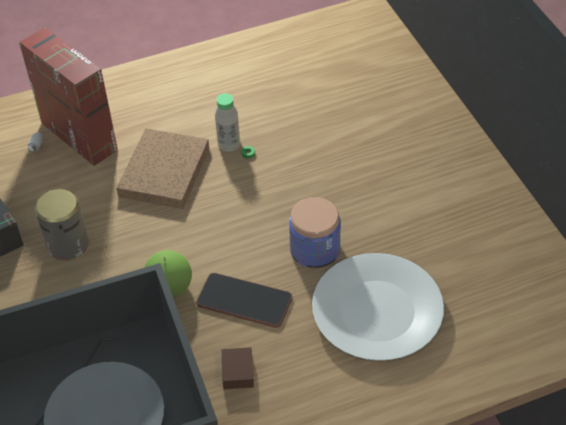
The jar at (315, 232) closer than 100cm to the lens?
No.
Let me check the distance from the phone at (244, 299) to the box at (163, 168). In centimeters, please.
32cm.
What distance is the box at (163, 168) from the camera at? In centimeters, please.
196cm.
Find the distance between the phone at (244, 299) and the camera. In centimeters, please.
178cm.
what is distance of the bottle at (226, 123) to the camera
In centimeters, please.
196cm.
